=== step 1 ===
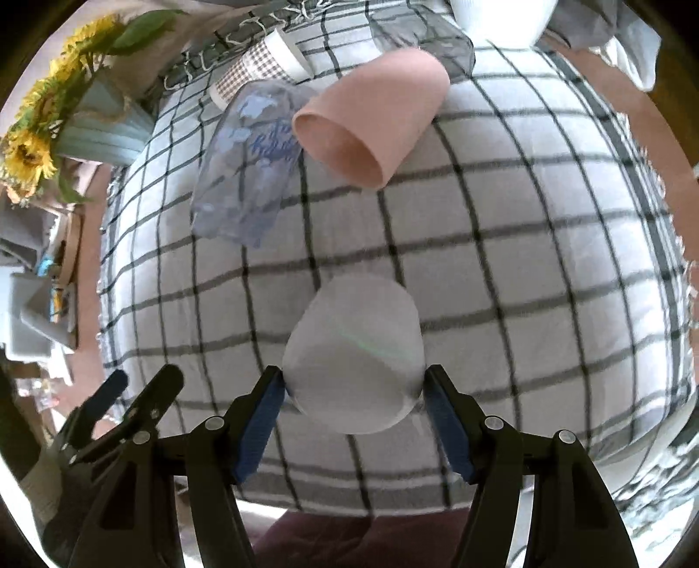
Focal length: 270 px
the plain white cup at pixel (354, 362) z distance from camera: 10.2 centimetres
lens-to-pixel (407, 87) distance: 12.5 centimetres
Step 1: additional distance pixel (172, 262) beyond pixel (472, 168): 6.1 centimetres
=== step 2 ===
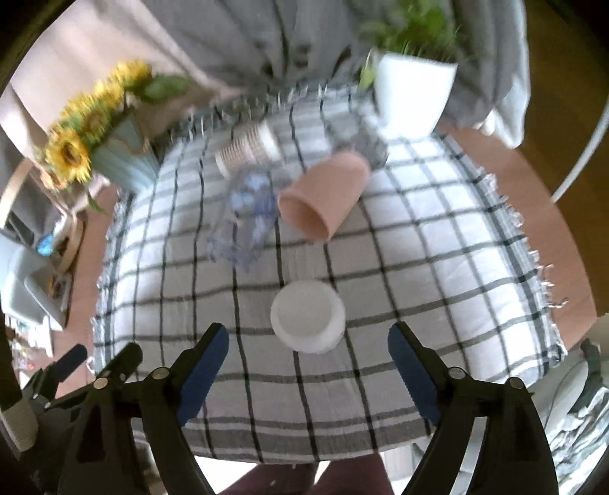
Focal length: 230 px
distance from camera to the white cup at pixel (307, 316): 18.3 centimetres
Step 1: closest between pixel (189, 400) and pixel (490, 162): pixel (490, 162)
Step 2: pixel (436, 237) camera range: 26.1 centimetres
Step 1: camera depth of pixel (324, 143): 17.2 centimetres
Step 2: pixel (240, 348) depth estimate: 24.2 centimetres
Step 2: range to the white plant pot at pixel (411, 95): 26.2 centimetres
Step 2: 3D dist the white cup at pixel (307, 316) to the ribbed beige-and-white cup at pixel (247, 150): 25.2 centimetres
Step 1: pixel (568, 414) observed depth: 13.4 centimetres
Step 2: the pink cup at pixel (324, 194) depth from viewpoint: 23.1 centimetres
